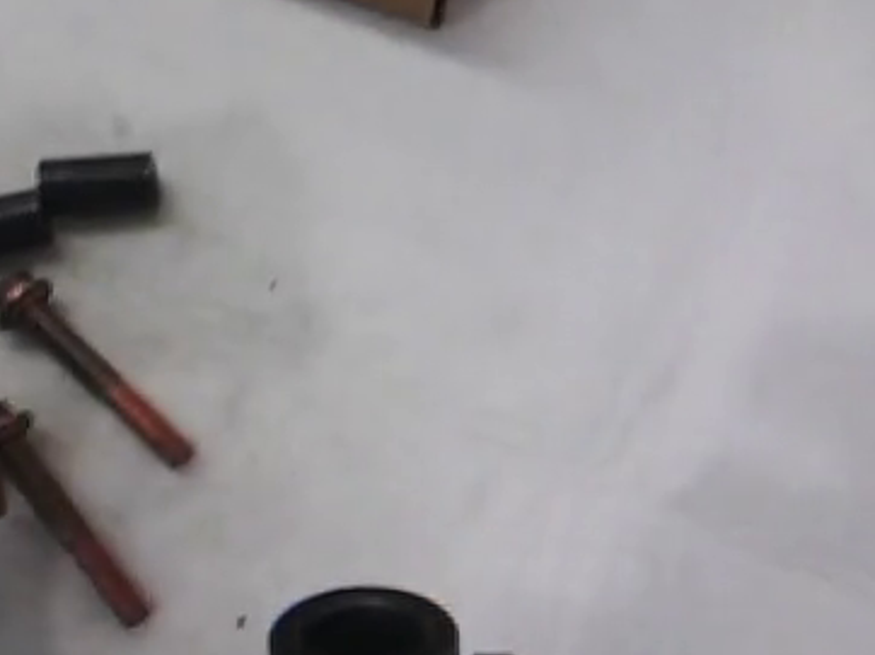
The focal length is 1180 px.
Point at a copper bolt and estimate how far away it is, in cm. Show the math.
Location: (22, 305)
Opposite edges: (0, 280), (184, 464)
Apparent size = √((184 − 0)² + (464 − 280)²) = 260 px
Physical size ≈ 7.1 cm
Distance = focal length × physical size / apparent size = 1180 × 7.1 / 260 = 32.2 cm
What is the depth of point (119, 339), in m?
0.32
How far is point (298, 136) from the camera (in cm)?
33.7
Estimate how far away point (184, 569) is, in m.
0.30
